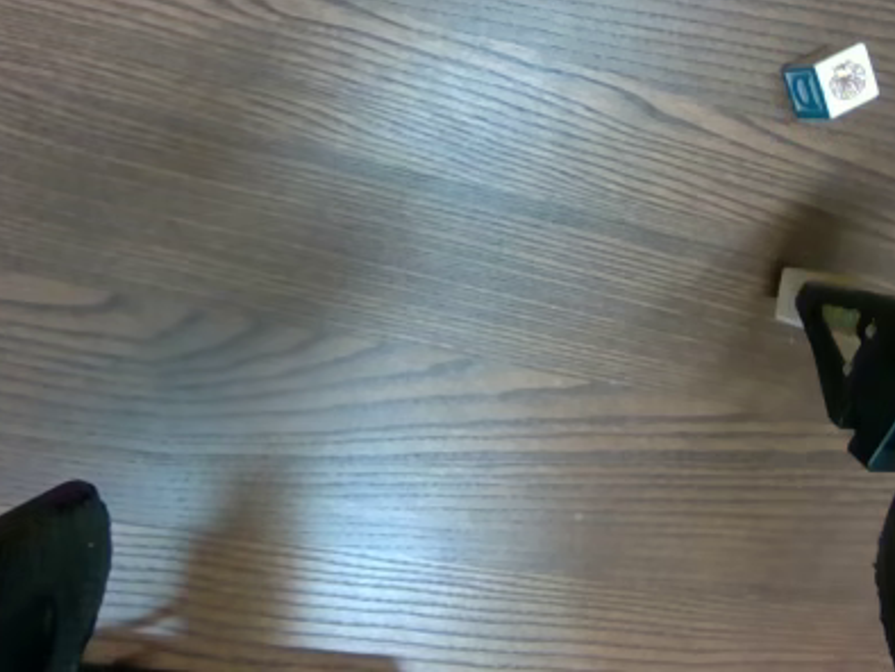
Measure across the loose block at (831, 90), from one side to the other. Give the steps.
Actual size ≈ 3.4 cm
Opposite edges: (821, 53), (839, 116)
Size in the image = sqrt((839 - 821)^2 + (116 - 53)^2) = 66 px
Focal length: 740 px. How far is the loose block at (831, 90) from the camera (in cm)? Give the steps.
Depth = focal length * actual size / size in the image = 740 * 3.4 / 66 = 38.1 cm
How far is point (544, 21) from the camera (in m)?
0.37
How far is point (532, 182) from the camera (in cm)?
38.7
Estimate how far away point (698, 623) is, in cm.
46.0
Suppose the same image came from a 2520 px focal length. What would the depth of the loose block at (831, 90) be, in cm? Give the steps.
Depth = focal length * actual size / size in the image = 2520 * 3.4 / 66 = 129.8 cm
